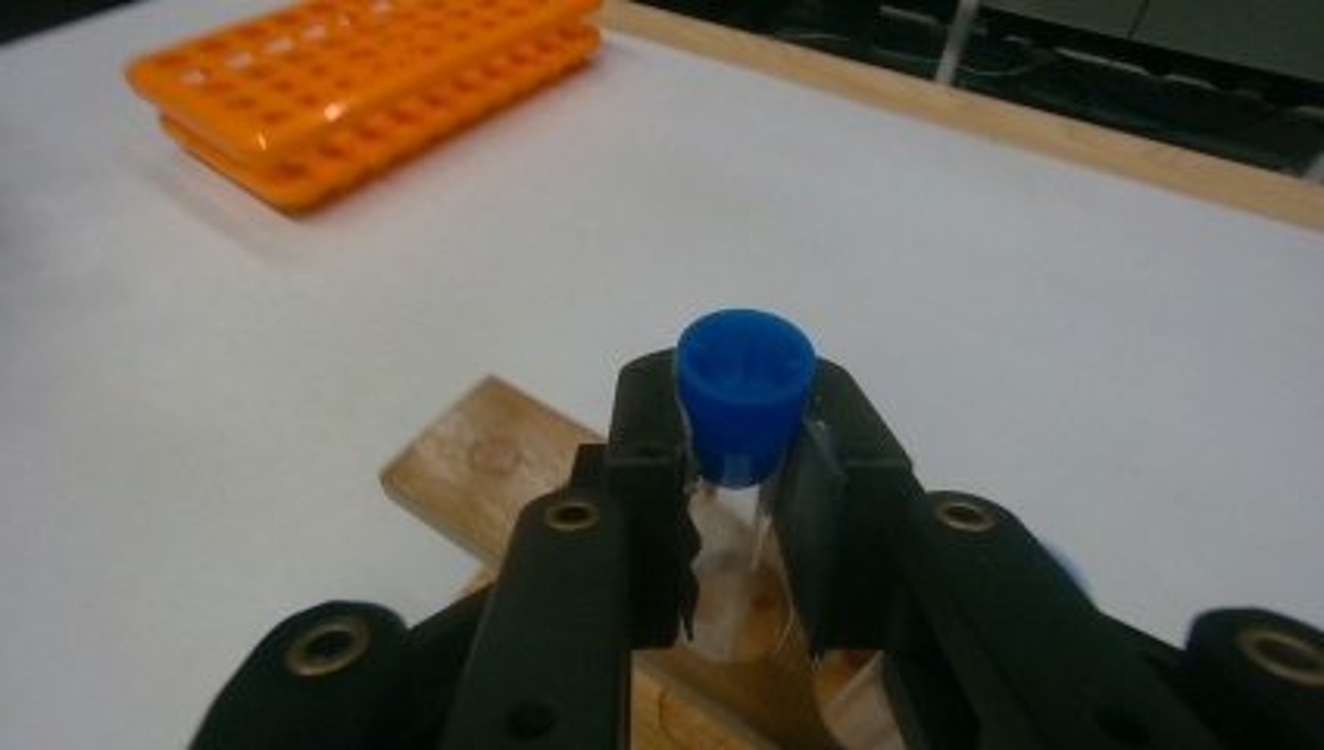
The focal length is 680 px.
the small wooden tube holder depth value (cm)	14
the orange tube rack or the blue cap farther away	orange tube rack
the blue cap overall length (cm)	2
